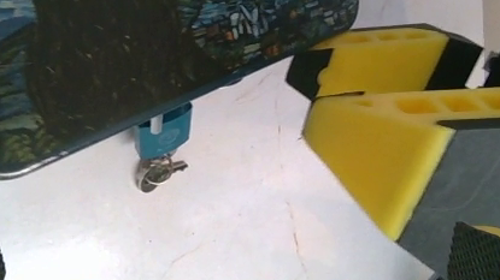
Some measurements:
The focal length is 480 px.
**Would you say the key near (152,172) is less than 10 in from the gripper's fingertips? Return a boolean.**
True

